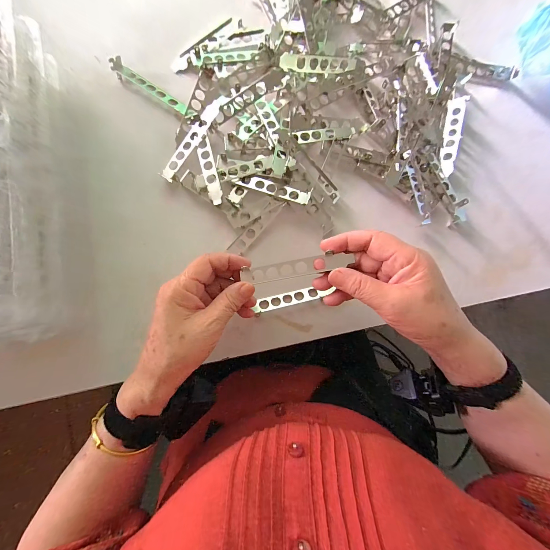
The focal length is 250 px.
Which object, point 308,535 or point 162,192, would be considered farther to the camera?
point 162,192

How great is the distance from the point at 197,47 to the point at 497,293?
53.4 centimetres

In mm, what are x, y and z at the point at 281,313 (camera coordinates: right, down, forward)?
(9, 50, 329)

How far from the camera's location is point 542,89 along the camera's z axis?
37.2 centimetres

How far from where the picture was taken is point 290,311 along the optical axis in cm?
32.9

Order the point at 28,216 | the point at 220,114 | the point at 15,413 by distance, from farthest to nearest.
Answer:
the point at 15,413, the point at 220,114, the point at 28,216

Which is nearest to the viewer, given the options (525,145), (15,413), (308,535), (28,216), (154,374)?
(308,535)

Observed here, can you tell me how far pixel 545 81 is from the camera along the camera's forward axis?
14.44 inches

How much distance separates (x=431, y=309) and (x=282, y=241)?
0.193 m

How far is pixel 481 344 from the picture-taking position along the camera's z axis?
0.741 feet

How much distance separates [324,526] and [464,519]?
97 millimetres

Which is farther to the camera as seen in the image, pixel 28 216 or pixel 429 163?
pixel 429 163

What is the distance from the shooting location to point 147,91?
0.336 m

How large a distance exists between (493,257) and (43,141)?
1.895 feet

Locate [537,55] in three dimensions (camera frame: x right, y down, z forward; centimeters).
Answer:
(36.8, -30.8, 35.3)

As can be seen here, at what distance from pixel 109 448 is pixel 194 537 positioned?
0.111 meters

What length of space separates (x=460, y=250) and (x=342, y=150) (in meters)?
0.221

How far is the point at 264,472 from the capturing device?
0.201 m

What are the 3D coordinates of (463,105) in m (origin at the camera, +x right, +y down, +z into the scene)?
(0.264, -0.238, 0.354)

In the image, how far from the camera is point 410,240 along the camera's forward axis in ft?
1.165

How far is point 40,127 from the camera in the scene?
10.49 inches

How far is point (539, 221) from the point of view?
38.1 centimetres

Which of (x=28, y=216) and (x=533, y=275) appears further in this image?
(x=533, y=275)
